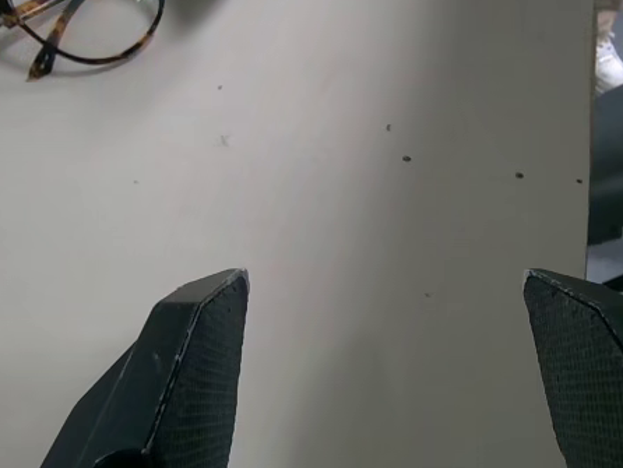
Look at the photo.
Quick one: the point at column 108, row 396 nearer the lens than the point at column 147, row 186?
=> Yes.
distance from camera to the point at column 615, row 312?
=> About 75 mm.
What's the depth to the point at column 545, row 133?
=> About 181 mm.
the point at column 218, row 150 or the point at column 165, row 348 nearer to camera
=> The point at column 165, row 348.
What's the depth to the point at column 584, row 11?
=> About 206 mm.
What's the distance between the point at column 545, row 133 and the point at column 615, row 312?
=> About 121 mm.
